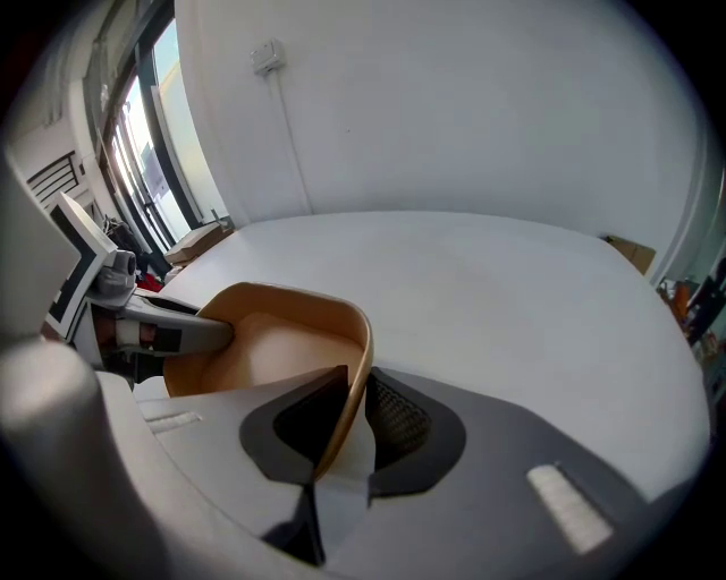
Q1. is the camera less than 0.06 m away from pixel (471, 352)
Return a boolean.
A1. false

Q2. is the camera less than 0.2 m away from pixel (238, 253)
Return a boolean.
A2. false

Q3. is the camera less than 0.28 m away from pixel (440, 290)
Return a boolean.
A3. true

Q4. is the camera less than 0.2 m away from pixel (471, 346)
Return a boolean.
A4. true

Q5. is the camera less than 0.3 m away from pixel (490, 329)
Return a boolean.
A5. true

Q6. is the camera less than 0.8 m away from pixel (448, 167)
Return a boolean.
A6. true

